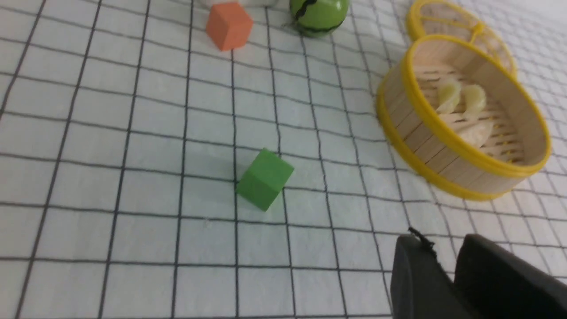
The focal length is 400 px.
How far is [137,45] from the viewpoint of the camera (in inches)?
16.68

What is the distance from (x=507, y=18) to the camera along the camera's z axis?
91.9cm

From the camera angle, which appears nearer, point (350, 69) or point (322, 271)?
point (322, 271)

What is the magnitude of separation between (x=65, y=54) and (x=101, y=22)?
0.062 metres

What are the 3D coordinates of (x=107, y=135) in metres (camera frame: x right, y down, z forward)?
(-0.156, -0.026, 0.351)

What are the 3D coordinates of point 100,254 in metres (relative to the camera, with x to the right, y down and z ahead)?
(-0.136, 0.066, 0.294)

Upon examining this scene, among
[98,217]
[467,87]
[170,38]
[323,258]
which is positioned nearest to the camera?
[98,217]

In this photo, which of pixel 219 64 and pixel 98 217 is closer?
pixel 98 217

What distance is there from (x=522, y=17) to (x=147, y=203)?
3.328ft

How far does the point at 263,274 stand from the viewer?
337 mm

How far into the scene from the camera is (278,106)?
45.9cm

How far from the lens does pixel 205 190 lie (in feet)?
1.180

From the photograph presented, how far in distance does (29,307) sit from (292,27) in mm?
452

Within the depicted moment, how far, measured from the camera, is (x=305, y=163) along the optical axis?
42.9cm

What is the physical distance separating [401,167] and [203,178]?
9.76 inches

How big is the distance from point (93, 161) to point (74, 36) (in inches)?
5.80

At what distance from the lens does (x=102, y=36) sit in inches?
16.15

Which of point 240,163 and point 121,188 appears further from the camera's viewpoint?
point 240,163

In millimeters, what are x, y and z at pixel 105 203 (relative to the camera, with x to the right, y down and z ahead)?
(-142, 31, 316)

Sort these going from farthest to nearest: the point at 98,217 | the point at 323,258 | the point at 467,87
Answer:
the point at 467,87 → the point at 323,258 → the point at 98,217

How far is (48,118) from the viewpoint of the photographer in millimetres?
337

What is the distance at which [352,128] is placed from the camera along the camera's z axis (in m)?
0.494

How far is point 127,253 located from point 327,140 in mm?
250
